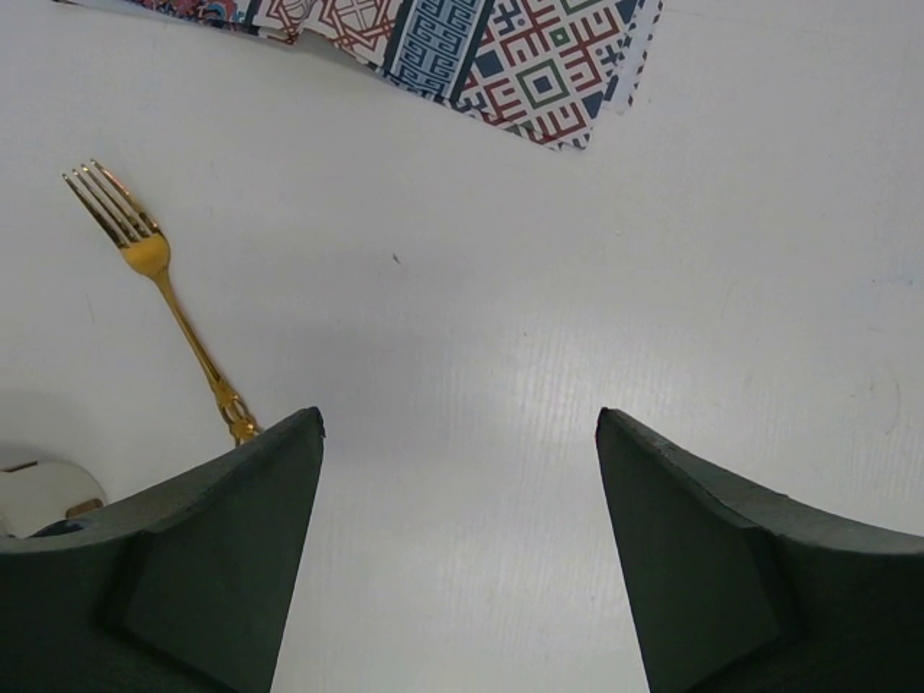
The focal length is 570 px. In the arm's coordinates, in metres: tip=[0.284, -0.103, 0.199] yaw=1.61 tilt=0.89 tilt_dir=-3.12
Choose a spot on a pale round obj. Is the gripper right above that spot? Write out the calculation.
Pale round obj: at (36, 498)
Where the gripper would land: (455, 386)
Error right in the picture ≈ -0.219 m
Error up in the picture ≈ -0.056 m
Picture right, in the arm's axes = (cos(yaw), sin(yaw)) = (cos(1.61), sin(1.61)) = (-0.039, 0.999)
Picture up, in the arm's axes = (-sin(yaw), cos(yaw)) = (-0.999, -0.039)
Move = error right × picture right + error up × picture up = -0.219 × (-0.039, 0.999) + (-0.056) × (-0.999, -0.039) = (0.064, -0.217) m
New position = tip + move = (0.284, -0.103) + (0.064, -0.217) = (0.348, -0.320) m
Distance to move = √(0.064² + (-0.217)²) = 0.226 m
Lined up (within 0.02 m)? 0.226 ≥ 0.02, so no
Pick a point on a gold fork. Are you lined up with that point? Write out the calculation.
Gold fork: at (163, 285)
Where the gripper would land: (455, 386)
Error right in the picture ≈ -0.172 m
Error up in the picture ≈ 0.060 m
Picture right, in the arm's axes = (cos(yaw), sin(yaw)) = (cos(1.61), sin(1.61)) = (-0.039, 0.999)
Picture up, in the arm's axes = (-sin(yaw), cos(yaw)) = (-0.999, -0.039)
Move = error right × picture right + error up × picture up = -0.172 × (-0.039, 0.999) + 0.060 × (-0.999, -0.039) = (-0.053, -0.174) m
New position = tip + move = (0.284, -0.103) + (-0.053, -0.174) = (0.231, -0.277) m
Distance to move = √((-0.053)² + (-0.174)²) = 0.182 m
Lined up (within 0.02 m)? 0.182 ≥ 0.02, so no
